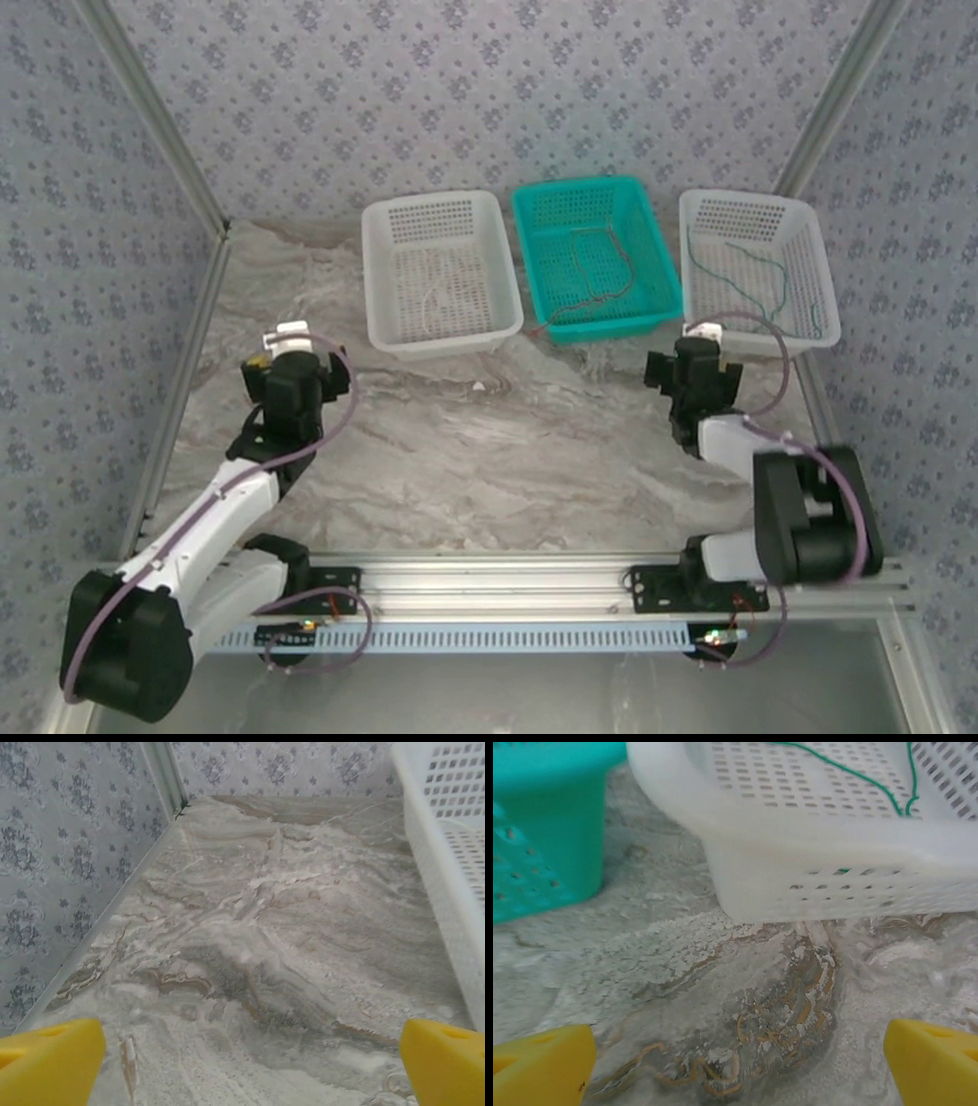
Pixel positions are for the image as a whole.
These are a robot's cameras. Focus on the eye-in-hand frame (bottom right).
Q1. Checking: how far is the teal basket near (546, 833) from my camera right now, in inches? Digits only.
A1. 3.9

Q2. the depth at the point at (627, 849), in inches? Digits only.
A2. 7.5

Q3. Along the camera's viewing axis, how much farther is the point at (588, 898) than the point at (545, 1044), in inches? Digits only.
A3. 3.6

